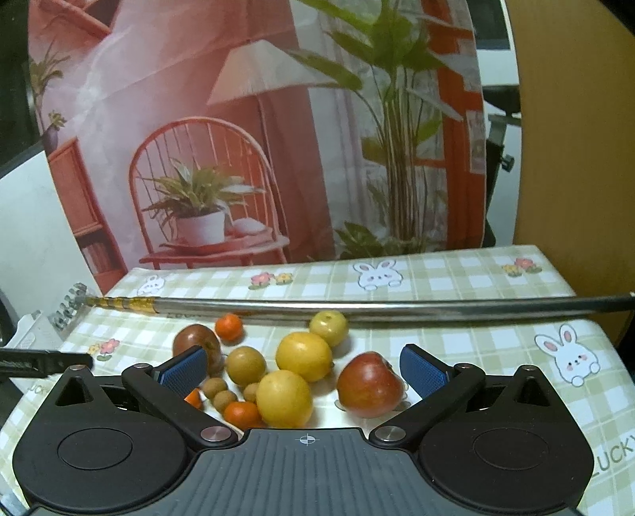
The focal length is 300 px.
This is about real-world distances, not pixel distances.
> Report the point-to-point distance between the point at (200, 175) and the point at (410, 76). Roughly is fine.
Just about 53 cm.
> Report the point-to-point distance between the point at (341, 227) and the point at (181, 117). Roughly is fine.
Just about 47 cm.
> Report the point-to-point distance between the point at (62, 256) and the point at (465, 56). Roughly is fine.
Just about 170 cm.
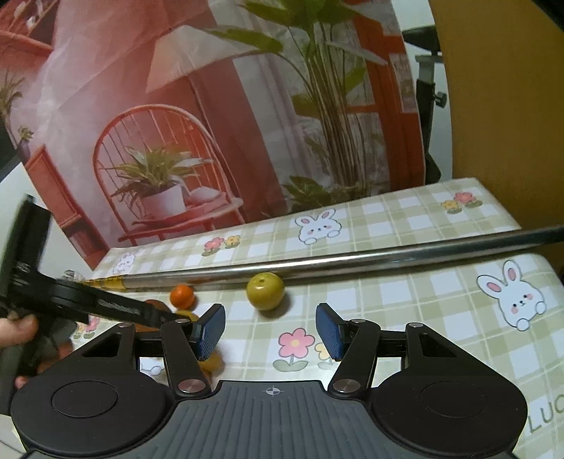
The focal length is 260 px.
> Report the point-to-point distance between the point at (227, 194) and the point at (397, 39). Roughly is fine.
Just about 59 cm.
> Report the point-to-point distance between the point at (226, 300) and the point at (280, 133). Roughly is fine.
Just about 41 cm.
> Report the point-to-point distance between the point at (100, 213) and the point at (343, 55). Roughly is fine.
Just about 84 cm.
